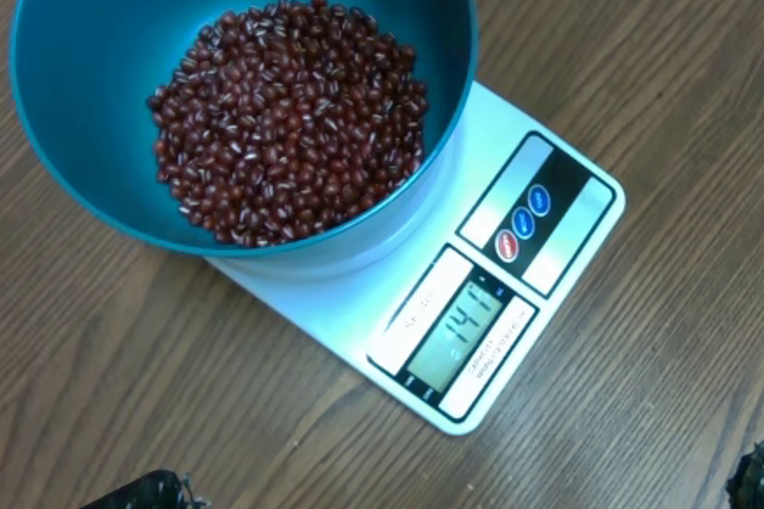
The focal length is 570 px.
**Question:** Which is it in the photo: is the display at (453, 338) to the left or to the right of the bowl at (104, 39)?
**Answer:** right

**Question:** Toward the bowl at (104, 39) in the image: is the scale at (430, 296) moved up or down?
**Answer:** up

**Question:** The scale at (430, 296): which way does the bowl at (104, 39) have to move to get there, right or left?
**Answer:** right

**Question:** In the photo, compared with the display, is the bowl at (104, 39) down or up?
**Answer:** up

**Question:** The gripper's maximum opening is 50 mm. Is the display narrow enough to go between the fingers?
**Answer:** yep

